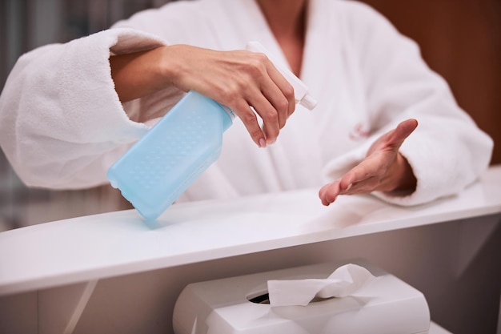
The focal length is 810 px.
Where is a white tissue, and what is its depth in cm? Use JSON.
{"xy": [318, 286], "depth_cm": 74.8}
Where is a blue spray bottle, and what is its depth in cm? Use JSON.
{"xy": [181, 149], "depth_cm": 77.2}
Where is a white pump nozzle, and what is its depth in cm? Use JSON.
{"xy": [289, 77], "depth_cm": 81.4}
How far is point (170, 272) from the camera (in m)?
0.808
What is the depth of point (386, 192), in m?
0.913
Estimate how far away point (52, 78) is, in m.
0.825
